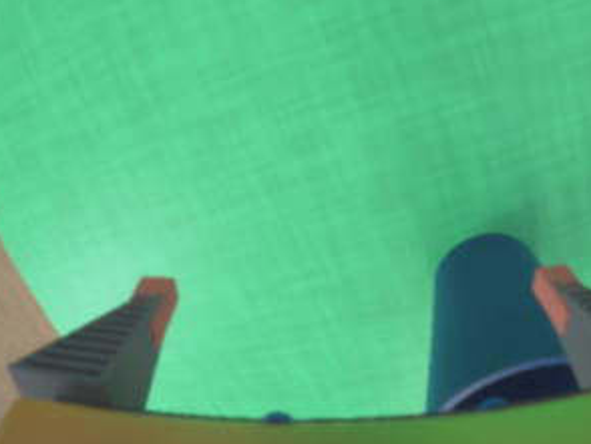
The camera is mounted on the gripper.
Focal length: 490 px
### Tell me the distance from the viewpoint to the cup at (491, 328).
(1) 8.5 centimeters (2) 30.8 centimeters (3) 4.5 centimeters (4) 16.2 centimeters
(4)

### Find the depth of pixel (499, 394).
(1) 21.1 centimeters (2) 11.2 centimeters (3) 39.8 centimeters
(1)

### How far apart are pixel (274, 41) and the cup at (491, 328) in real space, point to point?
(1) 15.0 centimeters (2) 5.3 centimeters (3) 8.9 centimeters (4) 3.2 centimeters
(1)

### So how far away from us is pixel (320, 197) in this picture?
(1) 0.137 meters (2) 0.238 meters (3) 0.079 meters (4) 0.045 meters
(2)

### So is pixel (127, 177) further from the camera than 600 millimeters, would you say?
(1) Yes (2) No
(2)

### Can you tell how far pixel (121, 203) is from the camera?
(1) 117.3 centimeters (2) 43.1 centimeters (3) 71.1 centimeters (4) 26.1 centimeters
(4)

